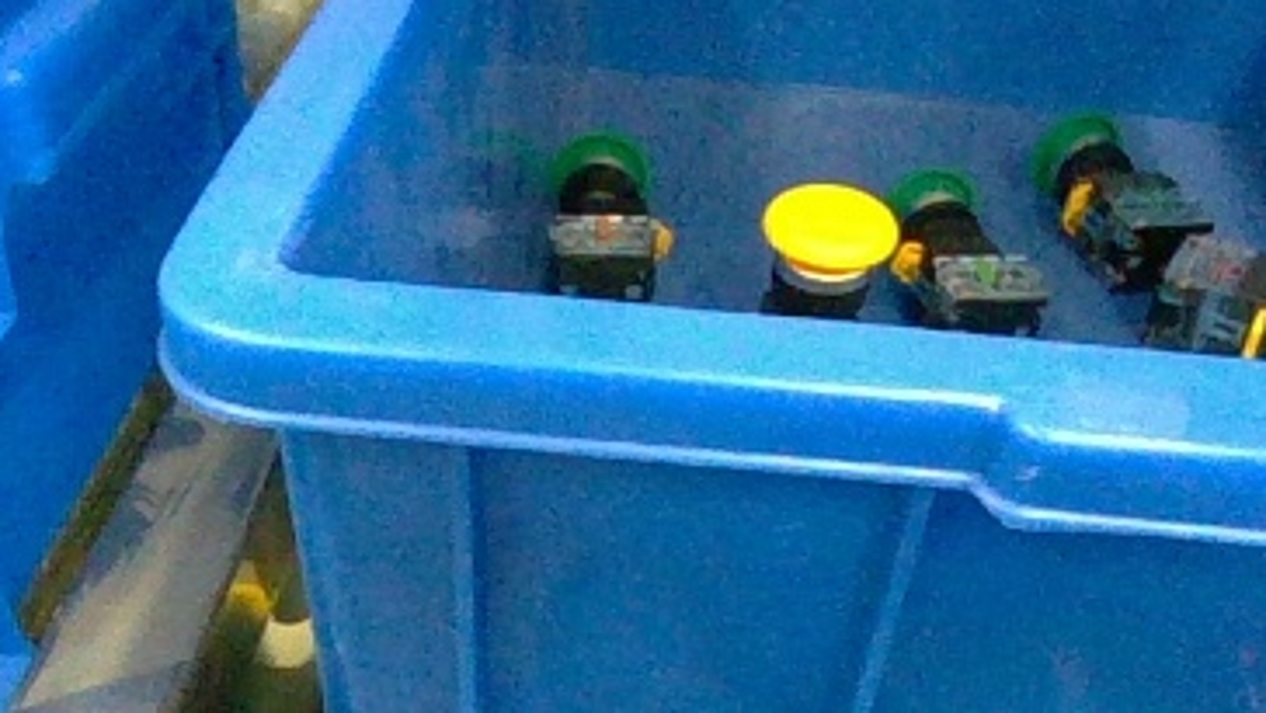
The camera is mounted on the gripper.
What's the grasp width for the yellow button at pixel [822, 227]?
a. 0.06 m
b. 0.04 m
c. 0.03 m
d. 0.02 m

b

Which one is more in the foreground, the yellow button at pixel [822, 227] or the bin at pixel [878, 638]?
a. the yellow button
b. the bin

b

Length of the straight line joining the bin at pixel [878, 638] and the yellow button at pixel [822, 227]?
a. 0.11 m
b. 0.23 m

b

